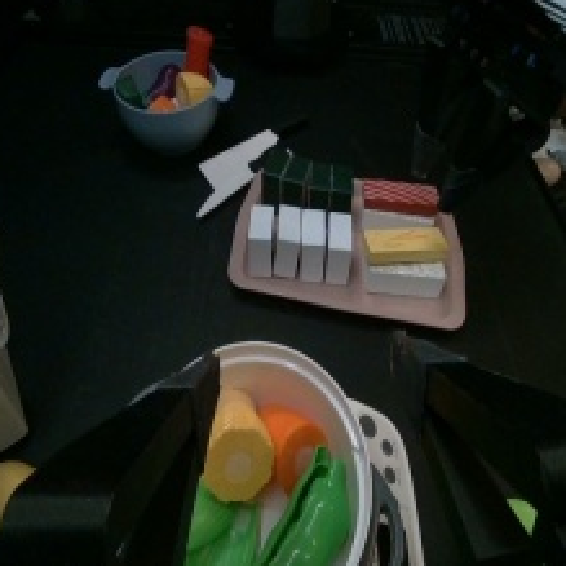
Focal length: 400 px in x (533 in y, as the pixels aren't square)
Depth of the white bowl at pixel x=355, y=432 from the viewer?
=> approximately 8.5 inches
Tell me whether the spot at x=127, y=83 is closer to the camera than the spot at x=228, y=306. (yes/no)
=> no
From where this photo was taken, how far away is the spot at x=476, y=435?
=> approximately 3.7 inches
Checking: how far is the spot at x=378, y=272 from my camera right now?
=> approximately 14.6 inches
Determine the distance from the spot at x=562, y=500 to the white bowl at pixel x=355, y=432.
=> approximately 5.9 inches
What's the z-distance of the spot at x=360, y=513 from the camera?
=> approximately 7.5 inches
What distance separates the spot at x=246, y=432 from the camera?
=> approximately 8.3 inches
